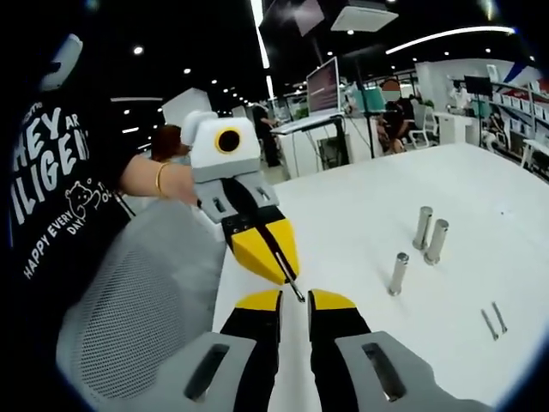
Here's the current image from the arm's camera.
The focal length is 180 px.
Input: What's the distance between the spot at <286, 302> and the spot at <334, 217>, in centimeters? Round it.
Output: 20 centimeters
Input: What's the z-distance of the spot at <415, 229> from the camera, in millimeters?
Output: 256 millimeters
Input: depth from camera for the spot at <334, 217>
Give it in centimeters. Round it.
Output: 36 centimeters
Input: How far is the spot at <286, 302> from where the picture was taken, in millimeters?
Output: 217 millimeters
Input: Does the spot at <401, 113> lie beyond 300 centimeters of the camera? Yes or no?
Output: No
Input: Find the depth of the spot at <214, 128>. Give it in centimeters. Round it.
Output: 15 centimeters
